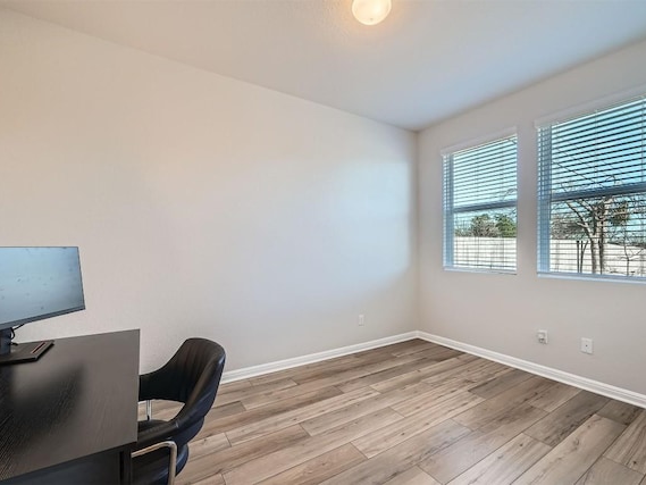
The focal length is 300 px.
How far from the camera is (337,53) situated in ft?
7.87

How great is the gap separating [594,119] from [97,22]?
3852mm

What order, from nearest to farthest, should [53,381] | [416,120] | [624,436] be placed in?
[53,381], [624,436], [416,120]

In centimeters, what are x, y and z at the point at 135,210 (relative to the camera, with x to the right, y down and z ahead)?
(-144, -25, 234)

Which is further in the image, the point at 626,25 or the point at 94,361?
the point at 626,25

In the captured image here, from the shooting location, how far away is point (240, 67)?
2584 millimetres

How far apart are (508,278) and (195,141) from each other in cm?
326

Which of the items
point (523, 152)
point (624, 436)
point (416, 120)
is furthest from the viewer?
point (416, 120)

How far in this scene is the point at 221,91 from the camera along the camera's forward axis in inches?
106

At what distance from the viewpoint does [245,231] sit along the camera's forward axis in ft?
9.19

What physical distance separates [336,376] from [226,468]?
1.35m

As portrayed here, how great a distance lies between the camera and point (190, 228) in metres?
2.55

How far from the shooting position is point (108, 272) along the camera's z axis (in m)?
2.25

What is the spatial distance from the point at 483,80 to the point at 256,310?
298 centimetres

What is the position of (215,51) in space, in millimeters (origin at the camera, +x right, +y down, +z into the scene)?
(-846, -1495, 2379)

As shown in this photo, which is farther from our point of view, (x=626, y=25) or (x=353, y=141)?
(x=353, y=141)

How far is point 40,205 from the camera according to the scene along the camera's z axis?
205 centimetres

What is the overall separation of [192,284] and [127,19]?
6.36 feet

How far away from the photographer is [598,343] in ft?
8.16

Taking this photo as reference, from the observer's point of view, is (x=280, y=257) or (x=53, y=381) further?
(x=280, y=257)

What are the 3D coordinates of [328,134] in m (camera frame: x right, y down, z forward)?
(0.06, -1.17, 3.29)

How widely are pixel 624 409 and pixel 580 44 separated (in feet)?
8.91

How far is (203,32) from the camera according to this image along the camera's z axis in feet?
7.11
